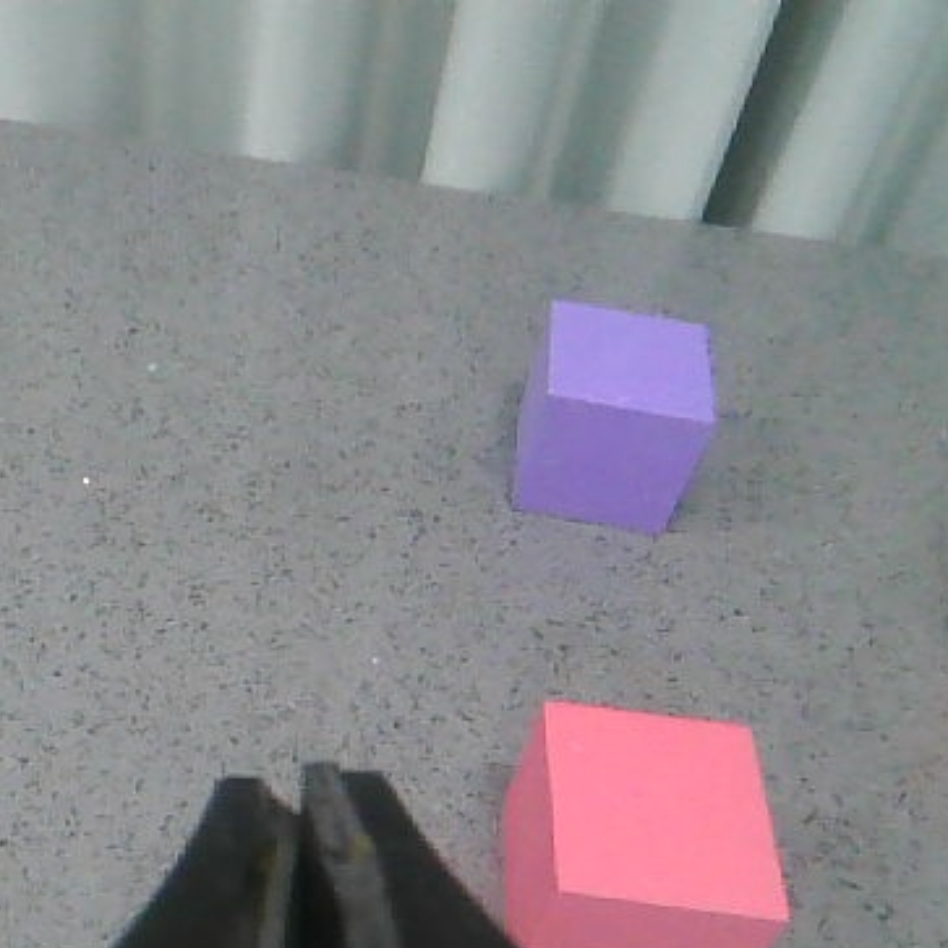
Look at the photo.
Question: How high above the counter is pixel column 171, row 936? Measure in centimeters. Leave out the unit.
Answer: 26.6

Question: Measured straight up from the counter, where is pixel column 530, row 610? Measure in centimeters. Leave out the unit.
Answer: 0.0

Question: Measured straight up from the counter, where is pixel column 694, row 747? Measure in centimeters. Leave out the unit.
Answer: 6.1

